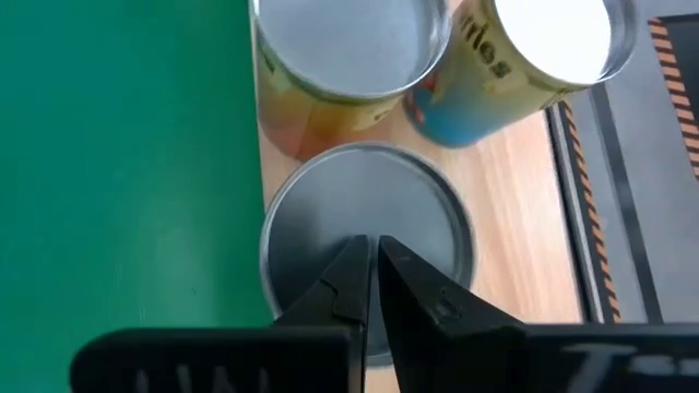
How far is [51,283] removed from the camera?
0.214 metres

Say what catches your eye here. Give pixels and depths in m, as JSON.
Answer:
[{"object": "can", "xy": [370, 223], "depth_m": 0.110}, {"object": "shelf", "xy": [524, 207], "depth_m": 0.239}]

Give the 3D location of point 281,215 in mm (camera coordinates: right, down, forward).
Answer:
(-18, 6, 104)

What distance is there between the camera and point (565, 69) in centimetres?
13.8

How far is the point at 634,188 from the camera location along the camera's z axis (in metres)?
1.475

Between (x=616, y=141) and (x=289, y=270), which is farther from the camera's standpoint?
(x=616, y=141)

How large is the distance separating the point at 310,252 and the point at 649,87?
2.066 metres

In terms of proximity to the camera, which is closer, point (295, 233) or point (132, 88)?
point (295, 233)

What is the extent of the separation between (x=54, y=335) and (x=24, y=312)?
0.070 feet

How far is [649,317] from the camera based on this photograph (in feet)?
4.609

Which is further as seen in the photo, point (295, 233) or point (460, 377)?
point (295, 233)

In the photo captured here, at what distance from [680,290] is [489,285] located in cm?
180.8

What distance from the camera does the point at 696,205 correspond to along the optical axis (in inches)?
59.97

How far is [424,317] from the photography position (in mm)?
64

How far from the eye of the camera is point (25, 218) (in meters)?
0.215

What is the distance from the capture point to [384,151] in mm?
110

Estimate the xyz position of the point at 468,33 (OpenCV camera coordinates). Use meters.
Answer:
(0.053, -0.069, 0.151)

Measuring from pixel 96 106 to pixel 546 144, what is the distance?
1.006 feet
